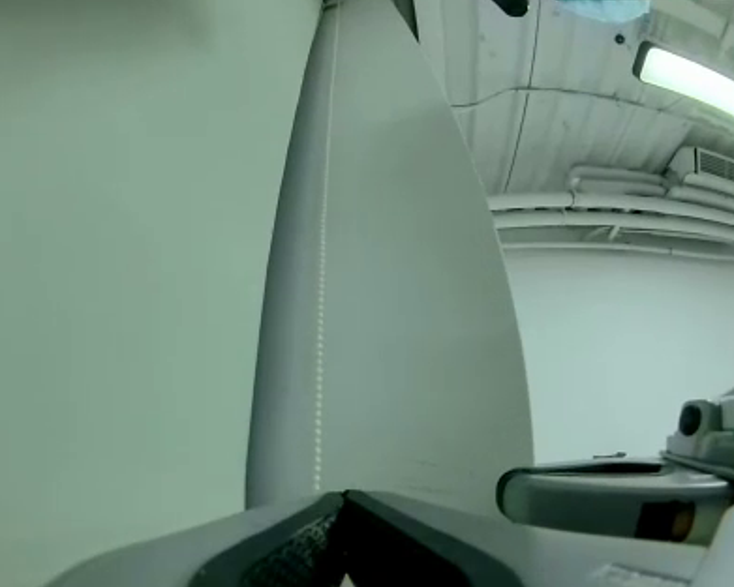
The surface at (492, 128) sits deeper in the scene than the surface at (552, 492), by 1.4 m.
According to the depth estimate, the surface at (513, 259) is 1.9 m from the camera.
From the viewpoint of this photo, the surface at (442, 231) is 0.3 m away.
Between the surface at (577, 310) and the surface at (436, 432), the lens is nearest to the surface at (436, 432).
